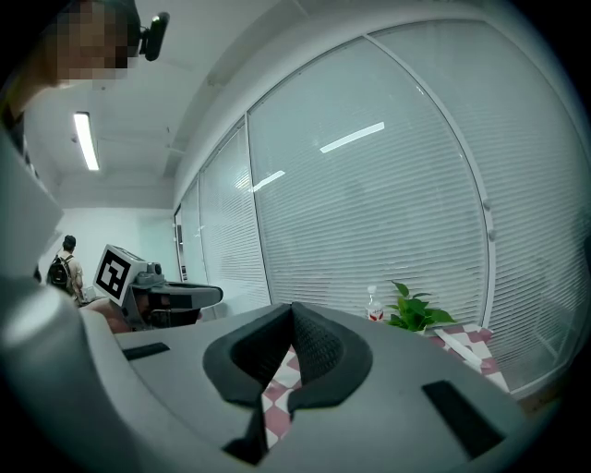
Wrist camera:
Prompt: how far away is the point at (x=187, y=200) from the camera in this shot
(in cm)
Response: 192.6

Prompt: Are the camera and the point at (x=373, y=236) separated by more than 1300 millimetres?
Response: nope

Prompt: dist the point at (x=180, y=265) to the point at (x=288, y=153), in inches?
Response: 123.0

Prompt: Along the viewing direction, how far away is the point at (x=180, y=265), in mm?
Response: 2442

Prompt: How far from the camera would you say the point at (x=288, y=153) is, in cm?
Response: 75.9

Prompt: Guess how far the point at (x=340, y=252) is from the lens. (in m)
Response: 0.617

